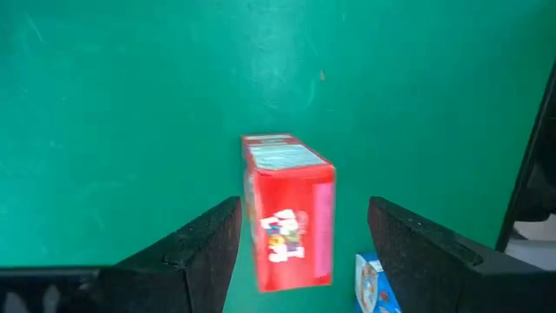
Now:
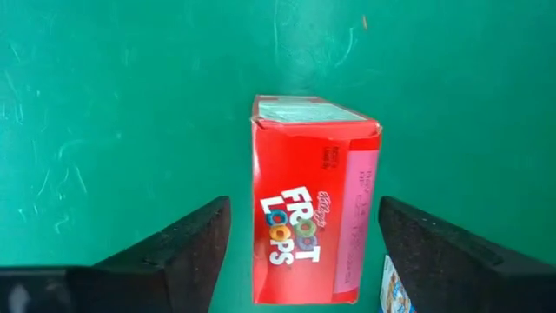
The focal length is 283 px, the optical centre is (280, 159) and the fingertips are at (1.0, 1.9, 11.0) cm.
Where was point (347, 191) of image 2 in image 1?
[317, 209]
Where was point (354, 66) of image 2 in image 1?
[317, 108]
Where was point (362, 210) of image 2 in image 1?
[328, 220]
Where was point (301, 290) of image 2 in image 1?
[293, 278]
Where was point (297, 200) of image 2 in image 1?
[285, 218]
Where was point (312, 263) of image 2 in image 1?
[299, 258]
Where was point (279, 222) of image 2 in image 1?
[274, 233]
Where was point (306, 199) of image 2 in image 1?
[291, 217]
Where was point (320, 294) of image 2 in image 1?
[305, 280]
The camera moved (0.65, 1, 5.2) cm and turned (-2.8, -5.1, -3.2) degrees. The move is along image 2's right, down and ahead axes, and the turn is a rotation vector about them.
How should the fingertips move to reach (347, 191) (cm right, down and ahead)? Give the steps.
In image 1: (317, 209)
Lens distortion: small
Without the rotation = (317, 209) rotated by (2.8, 5.1, 3.2) degrees = (340, 198)
Disparity in x = 340 - 347 = -7 px, too small to triangulate
Estimated depth ≈ 9.2 cm
Right of the camera = (x - centre x) × depth / focal length = (347 - 280) × 9.2 / 283 = 2.2 cm
Down from the camera = (y - centre y) × depth / focal length = (191 - 159) × 9.2 / 283 = 1.0 cm
From the fingertips = (right, down, depth) - fingertips = (2.2, 1.0, 9.2) - (1.0, 1.9, 11.0) = (1.2, -0.9, -1.8) cm
Between the fingers? maybe
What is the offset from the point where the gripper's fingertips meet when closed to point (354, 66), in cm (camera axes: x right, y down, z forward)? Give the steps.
In image 1: (317, 108)
Lens distortion: small
Without the rotation = (317, 108) rotated by (2.8, 5.1, 3.2) degrees = (347, 96)
Disparity in y = 96 - 66 = 30 px
Pixels from centre = 96 - 159 = -63 px
Depth = (focal length × move down - pixels from centre × move ahead) / disparity = (283 × 1 - (-63) × 5.2) / 30 = (283 - (-327.6)) / 30 = 610.6 / 30 = 20.4 cm
Right of the camera = (x - centre x) × depth / focal length = (354 - 280) × 20.4 / 283 = 5.3 cm
Down from the camera = (y - centre y) × depth / focal length = (66 - 159) × 20.4 / 283 = -6.7 cm
From the fingertips = (right, down, depth) - fingertips = (5.3, -6.7, 20.4) - (1.0, 1.9, 11.0) = (4.3, -8.6, 9.4) cm
Between the fingers? no
